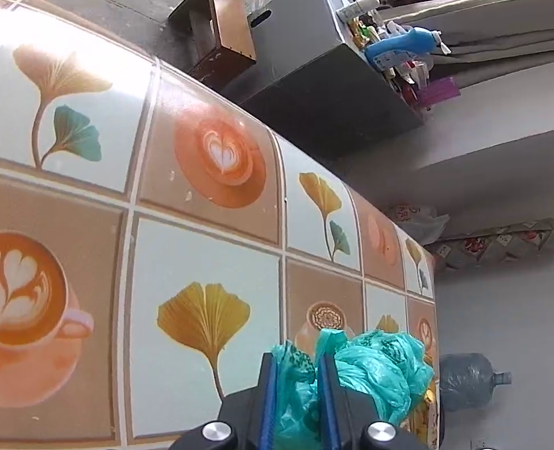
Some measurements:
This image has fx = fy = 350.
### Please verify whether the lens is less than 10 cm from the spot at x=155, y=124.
nope

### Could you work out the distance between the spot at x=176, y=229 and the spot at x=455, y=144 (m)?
Estimated: 1.209 m.

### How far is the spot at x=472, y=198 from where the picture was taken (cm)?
Maybe 139.3 cm.

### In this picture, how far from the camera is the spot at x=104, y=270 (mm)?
Somewhere near 128 mm.

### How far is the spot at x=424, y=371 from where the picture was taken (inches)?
Approximately 5.3 in.

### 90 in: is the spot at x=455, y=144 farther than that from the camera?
nope

